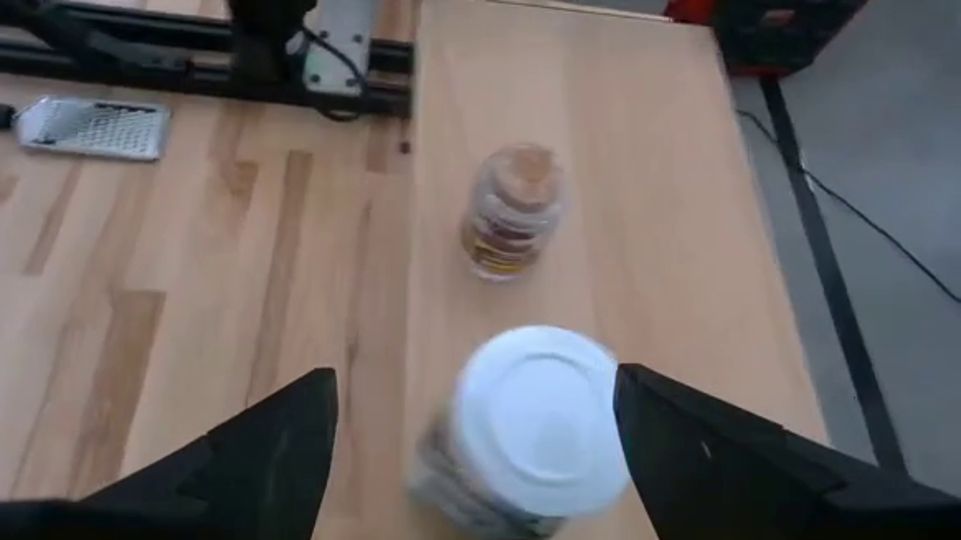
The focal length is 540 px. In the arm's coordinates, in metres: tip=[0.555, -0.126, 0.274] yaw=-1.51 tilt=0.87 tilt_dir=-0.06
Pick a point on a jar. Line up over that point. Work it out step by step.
Jar: pixel (516, 212)
Spot straight below the gripper: (465, 412)
Error right in the picture ≈ 0.034 m
Error up in the picture ≈ 0.098 m
Picture right, in the arm's axes = (cos(yaw), sin(yaw)) = (cos(-1.51), sin(-1.51)) = (0.061, -0.998)
Picture up, in the arm's axes = (-sin(yaw), cos(yaw)) = (0.998, 0.061)
Move = error right * picture right + error up * picture up = 0.034 * (0.061, -0.998) + 0.098 * (0.998, 0.061) = (0.100, -0.028) m
Target = tip + move = (0.555, -0.126) + (0.100, -0.028) = (0.655, -0.154) m
Length of the move = sqrt(0.100^2 + (-0.028)^2) = 0.104 m
Already lined up (within 0.02 m)? 0.104 >= 0.02, so no
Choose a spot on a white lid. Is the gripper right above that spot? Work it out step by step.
White lid: pixel (534, 420)
Spot straight below the gripper: (465, 412)
Error right in the picture ≈ 0.016 m
Error up in the picture ≈ -0.001 m
Picture right, in the arm's axes = (cos(yaw), sin(yaw)) = (cos(-1.51), sin(-1.51)) = (0.061, -0.998)
Picture up, in the arm's axes = (-sin(yaw), cos(yaw)) = (0.998, 0.061)
Move = error right * picture right + error up * picture up = 0.016 * (0.061, -0.998) + (-0.001) * (0.998, 0.061) = (0.000, -0.016) m
Target = tip + move = (0.555, -0.126) + (0.000, -0.016) = (0.555, -0.142) m
Length of the move = sqrt(0.000^2 + (-0.016)^2) = 0.016 m
Lined up (within 0.02 m)? 0.016 < 0.02, so yes
